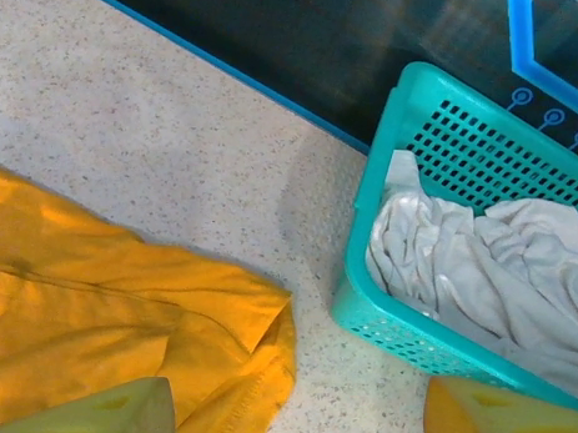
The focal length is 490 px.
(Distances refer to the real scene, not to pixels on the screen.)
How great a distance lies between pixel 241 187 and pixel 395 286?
0.506ft

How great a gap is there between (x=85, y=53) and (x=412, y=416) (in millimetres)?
410

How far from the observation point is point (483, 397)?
0.080 metres

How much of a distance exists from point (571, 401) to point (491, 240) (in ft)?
0.641

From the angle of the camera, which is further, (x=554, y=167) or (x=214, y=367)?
(x=554, y=167)

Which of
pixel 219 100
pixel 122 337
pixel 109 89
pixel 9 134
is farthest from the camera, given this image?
pixel 219 100

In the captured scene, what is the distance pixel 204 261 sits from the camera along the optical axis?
34.8 centimetres

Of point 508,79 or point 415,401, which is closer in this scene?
point 415,401

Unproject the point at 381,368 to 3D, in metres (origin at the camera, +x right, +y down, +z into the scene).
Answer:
(0.073, 0.121, 0.385)

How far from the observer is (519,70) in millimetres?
426

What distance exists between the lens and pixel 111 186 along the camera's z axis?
374 mm

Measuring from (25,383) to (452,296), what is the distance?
32.9 centimetres

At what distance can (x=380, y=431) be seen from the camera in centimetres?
35.7

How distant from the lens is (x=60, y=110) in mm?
391

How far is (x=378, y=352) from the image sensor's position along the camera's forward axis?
0.391m

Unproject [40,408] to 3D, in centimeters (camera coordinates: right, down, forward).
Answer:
(-14.3, 11.1, 27.8)

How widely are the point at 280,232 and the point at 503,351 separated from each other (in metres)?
0.212

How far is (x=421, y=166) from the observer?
0.501m

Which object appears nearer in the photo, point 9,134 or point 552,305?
point 9,134

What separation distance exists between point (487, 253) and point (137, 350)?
32.6 centimetres

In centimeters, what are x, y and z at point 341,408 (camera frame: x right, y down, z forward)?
(3.8, 14.0, 35.4)

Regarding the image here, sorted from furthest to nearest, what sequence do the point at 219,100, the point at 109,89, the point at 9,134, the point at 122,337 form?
1. the point at 219,100
2. the point at 109,89
3. the point at 9,134
4. the point at 122,337

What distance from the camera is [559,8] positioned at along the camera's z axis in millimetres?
380
